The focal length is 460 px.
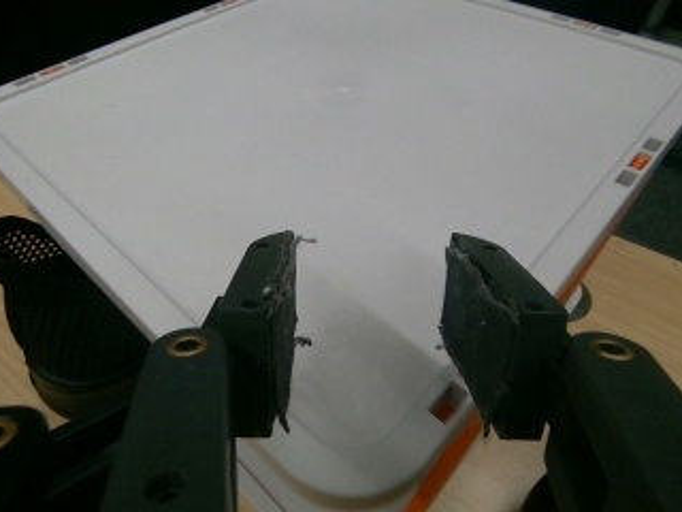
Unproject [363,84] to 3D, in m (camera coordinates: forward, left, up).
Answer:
(0.217, -0.010, 0.081)

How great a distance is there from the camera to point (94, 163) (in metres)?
0.18

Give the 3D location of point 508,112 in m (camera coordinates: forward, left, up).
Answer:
(0.197, -0.071, 0.061)

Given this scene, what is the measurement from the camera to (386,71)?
22.5 cm

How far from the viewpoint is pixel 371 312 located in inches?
5.20

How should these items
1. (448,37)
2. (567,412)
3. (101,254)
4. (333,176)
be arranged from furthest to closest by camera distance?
(448,37)
(333,176)
(101,254)
(567,412)

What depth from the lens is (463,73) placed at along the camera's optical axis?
8.71 inches

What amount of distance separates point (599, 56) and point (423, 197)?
0.449 feet

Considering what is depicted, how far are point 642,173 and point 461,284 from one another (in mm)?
110

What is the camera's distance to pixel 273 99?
20.9cm

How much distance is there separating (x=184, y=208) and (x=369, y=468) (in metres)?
0.11

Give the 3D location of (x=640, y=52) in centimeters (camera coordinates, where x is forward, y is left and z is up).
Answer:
(22.7, -14.6, 10.0)

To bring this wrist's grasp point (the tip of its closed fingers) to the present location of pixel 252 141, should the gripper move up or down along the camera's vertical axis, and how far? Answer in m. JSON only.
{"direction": "up", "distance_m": 0.053}

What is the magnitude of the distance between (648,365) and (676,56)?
0.722ft

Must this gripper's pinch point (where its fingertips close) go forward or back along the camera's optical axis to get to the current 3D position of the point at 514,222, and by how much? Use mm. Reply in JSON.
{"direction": "forward", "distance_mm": 40}

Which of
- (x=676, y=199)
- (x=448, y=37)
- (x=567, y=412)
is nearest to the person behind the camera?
(x=567, y=412)

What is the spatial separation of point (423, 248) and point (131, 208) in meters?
0.10

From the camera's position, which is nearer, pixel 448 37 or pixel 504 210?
pixel 504 210

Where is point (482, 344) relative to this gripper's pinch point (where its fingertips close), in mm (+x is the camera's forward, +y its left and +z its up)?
(-29, -18, -10)

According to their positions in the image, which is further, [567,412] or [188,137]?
[188,137]

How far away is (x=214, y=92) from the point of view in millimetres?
213

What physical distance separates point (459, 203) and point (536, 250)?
31 millimetres

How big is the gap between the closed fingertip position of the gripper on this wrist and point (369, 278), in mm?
28

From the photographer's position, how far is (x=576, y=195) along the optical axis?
0.16 meters

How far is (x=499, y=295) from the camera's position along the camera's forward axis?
0.08 metres

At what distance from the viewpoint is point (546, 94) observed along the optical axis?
0.20 m
